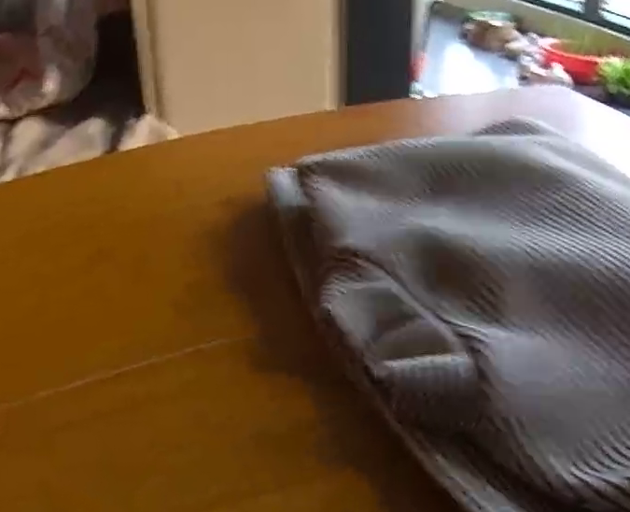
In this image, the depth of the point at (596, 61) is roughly 2.429 meters.
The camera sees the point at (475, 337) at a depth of 0.236 meters.
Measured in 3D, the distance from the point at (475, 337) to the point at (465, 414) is 0.031 meters.
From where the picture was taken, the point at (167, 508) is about 0.214 meters away.
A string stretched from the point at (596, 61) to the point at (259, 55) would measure 2.040 meters.
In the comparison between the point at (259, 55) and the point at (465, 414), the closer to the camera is the point at (465, 414).
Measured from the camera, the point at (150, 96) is 0.781 meters away.
